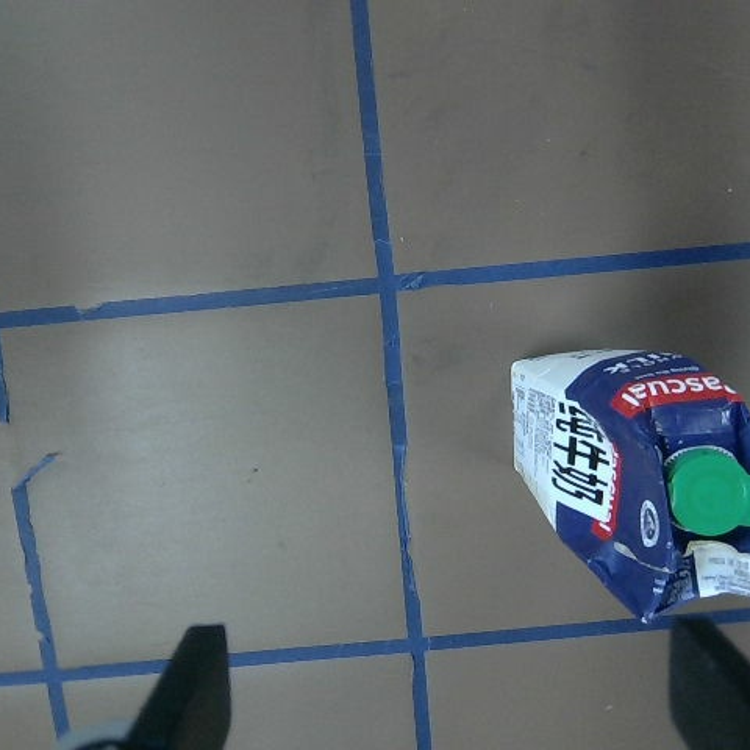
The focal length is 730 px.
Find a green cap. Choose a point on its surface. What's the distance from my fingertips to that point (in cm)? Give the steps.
Where the fingertips would meet: at (444, 636), depth ≈ 16.0 cm
Green cap: at (716, 496), depth ≈ 26.7 cm
Forward = object depth − fingertip depth = 26.7 − 16.0 = 10.7 cm
Right of the fingertips ≈ 10.8 cm
Down from the fingertips ≈ -1.3 cm
Distance = √(forward² + right² + down²) = √(10.7² + 10.8² + (-1.3)²) = 15.3 cm
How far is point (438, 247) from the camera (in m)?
0.439
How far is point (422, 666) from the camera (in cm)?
48.6
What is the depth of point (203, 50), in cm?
41.8
